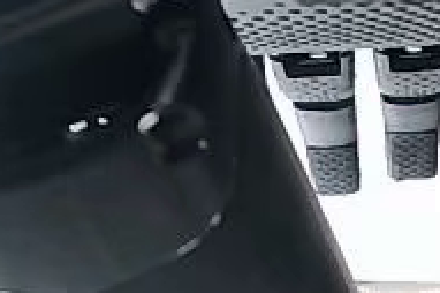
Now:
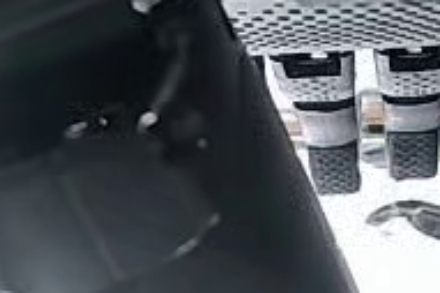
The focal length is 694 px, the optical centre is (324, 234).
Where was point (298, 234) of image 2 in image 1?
on the gripper
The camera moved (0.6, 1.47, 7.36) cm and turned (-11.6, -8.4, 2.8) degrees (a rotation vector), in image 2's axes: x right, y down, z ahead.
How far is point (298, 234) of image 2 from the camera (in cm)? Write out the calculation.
In image 1: it moves with the camera, so can't triangulate
Depth ≈ 6.3 cm
